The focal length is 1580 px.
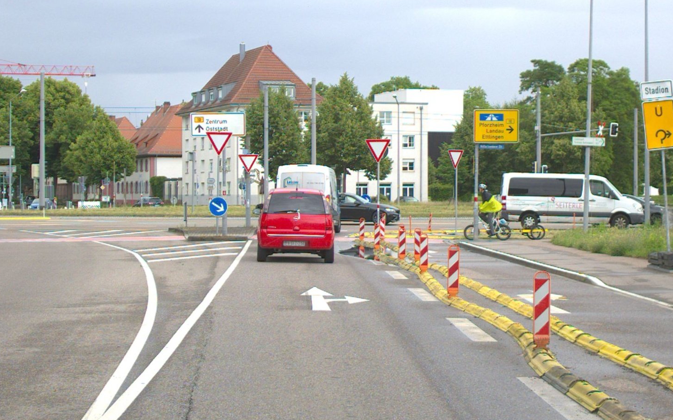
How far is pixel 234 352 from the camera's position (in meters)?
14.6

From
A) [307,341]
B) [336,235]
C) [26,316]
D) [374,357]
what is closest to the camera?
[374,357]

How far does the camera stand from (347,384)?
12348 mm

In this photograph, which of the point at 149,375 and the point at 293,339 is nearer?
the point at 149,375

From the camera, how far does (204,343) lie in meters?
15.5

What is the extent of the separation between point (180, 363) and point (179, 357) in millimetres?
411

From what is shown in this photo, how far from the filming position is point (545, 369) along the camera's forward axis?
13.4m

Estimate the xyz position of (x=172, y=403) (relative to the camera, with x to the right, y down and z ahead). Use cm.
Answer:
(-116, 136, 1116)

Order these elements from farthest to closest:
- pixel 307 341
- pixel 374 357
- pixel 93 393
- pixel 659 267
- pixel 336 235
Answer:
1. pixel 336 235
2. pixel 659 267
3. pixel 307 341
4. pixel 374 357
5. pixel 93 393

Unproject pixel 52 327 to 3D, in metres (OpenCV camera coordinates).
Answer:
(-3.21, 1.33, 17.85)

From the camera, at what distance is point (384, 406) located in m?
11.2

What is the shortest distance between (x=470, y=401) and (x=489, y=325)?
6551 mm

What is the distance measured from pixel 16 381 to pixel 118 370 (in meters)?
1.02

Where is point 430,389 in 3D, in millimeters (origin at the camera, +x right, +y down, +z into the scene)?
(732, 1384, 12286)

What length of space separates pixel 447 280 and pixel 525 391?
14.0m

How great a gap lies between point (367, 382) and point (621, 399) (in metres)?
2.12

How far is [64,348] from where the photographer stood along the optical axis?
15.5m

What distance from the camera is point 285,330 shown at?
661 inches

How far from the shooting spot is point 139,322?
18.2 m

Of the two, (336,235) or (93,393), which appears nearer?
(93,393)

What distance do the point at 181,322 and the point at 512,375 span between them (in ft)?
18.6

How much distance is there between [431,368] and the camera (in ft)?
44.6

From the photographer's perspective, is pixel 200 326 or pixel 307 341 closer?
pixel 307 341
